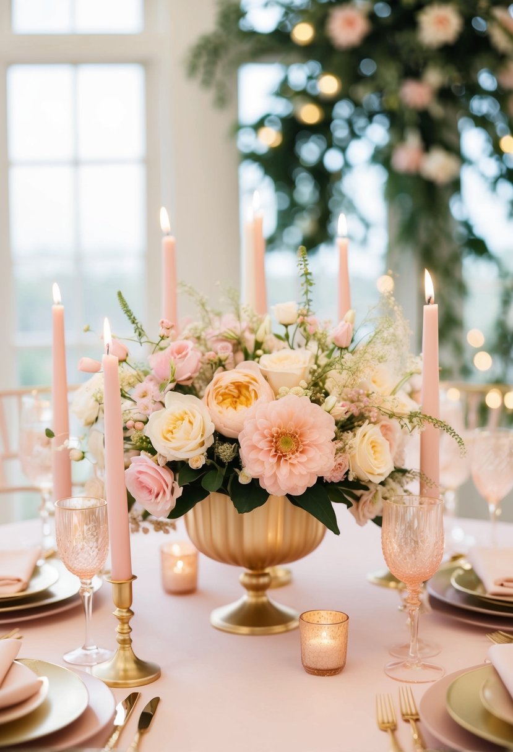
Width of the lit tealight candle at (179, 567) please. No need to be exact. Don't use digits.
Four centimetres.
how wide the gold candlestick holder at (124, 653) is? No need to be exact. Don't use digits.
Six centimetres.
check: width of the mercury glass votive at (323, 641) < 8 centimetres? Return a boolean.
True
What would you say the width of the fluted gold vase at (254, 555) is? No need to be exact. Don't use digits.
Sixteen centimetres.
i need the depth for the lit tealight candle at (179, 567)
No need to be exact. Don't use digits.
One hundred fifty-seven centimetres.
